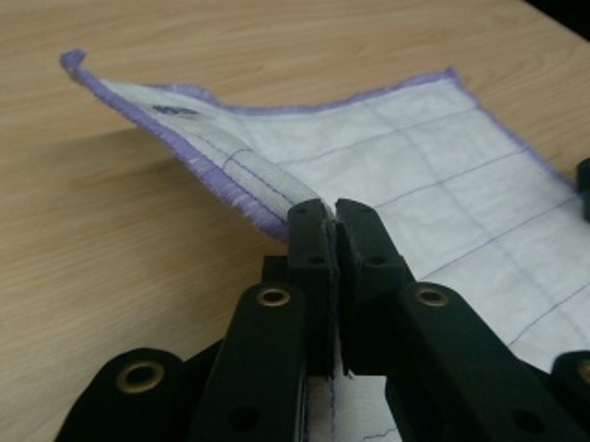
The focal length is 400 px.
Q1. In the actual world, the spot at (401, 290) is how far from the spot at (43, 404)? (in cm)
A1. Best guess: 12.8 cm.

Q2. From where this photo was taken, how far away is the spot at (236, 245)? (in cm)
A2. 18.5 cm or so.

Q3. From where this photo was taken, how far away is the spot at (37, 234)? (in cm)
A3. Roughly 16.8 cm.

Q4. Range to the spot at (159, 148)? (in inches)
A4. Roughly 8.4 in from the viewpoint.

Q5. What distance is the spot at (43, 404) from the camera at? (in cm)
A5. Approximately 13.2 cm.

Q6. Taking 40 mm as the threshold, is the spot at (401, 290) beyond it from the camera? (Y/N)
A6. Y

